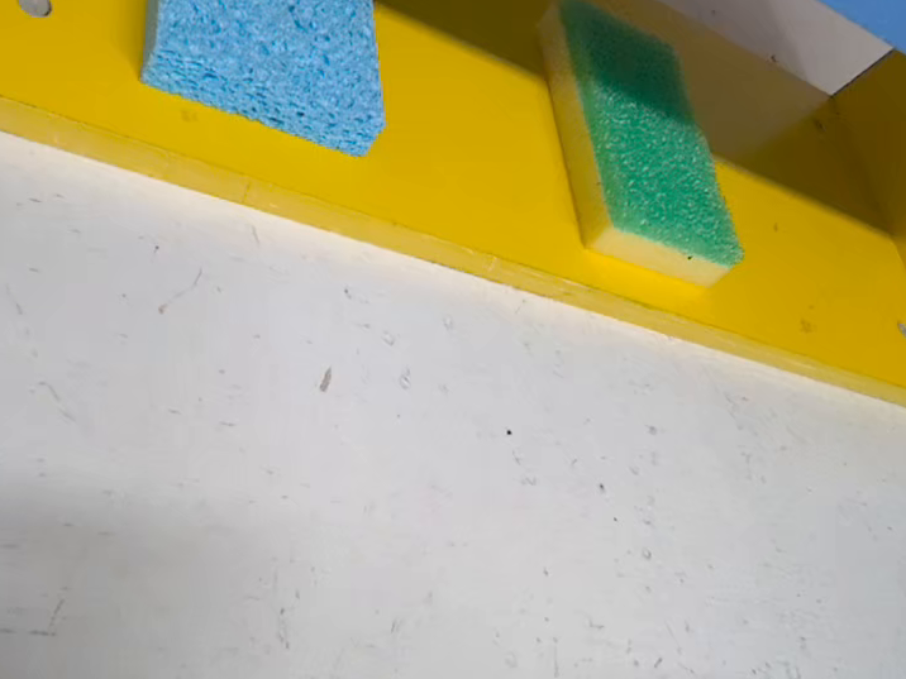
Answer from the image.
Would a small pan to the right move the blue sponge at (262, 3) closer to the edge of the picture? Yes
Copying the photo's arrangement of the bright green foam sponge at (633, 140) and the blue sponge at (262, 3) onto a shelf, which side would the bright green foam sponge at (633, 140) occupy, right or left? Right
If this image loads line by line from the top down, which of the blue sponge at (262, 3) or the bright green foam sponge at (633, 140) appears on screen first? The blue sponge
